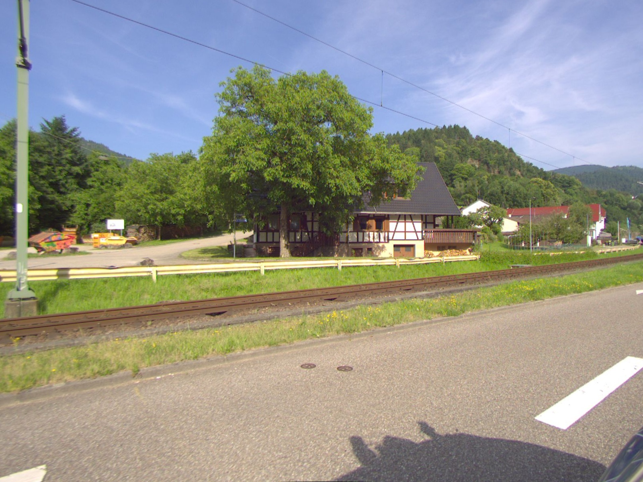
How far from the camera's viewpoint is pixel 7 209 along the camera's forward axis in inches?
1870

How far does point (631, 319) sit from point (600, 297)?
12.0 ft

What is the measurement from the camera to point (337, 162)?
24.5 m

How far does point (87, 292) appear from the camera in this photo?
37.2 feet

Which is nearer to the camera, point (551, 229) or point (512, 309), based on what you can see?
point (512, 309)

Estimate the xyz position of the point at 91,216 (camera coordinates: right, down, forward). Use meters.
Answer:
(-37.40, -3.83, 65.62)

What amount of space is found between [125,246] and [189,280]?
33.6 meters

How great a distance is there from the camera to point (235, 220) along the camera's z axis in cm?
2653

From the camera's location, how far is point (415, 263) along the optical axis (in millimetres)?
21406

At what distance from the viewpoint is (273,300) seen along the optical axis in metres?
9.43

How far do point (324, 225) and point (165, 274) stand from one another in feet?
70.2

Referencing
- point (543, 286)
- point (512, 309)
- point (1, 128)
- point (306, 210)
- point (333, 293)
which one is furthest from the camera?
point (1, 128)

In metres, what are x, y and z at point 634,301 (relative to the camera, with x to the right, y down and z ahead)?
(7.97, 1.49, 10.02)

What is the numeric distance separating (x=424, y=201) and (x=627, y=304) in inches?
1088

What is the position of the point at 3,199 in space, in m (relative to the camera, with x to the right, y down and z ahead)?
(-36.84, -4.59, 46.83)

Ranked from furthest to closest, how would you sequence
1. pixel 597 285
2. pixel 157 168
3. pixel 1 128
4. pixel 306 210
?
pixel 1 128
pixel 157 168
pixel 306 210
pixel 597 285

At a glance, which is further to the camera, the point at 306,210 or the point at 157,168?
the point at 157,168

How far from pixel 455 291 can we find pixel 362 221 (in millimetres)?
28318

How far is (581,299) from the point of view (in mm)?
10323

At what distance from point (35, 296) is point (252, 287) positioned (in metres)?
6.28

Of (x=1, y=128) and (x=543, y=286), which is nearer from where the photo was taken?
(x=543, y=286)

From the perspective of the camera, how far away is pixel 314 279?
52.2 feet

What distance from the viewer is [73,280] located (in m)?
12.0
